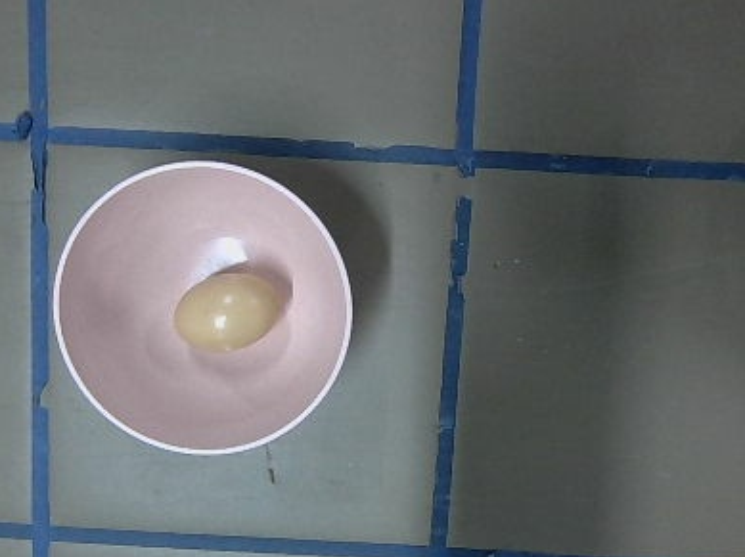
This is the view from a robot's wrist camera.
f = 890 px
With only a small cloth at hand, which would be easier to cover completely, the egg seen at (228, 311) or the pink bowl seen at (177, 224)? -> The egg
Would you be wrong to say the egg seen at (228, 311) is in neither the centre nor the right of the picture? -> No
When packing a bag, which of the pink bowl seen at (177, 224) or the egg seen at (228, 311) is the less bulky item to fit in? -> The egg
